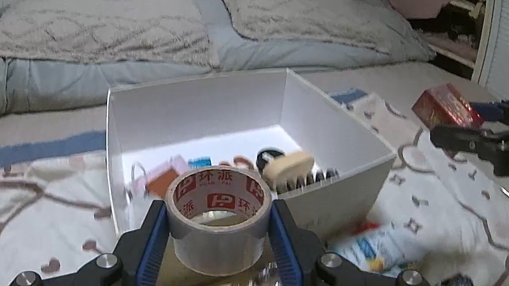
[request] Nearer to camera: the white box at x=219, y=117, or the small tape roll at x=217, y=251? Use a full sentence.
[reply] In the comparison between the white box at x=219, y=117 and the small tape roll at x=217, y=251, the closer to the camera is the small tape roll.
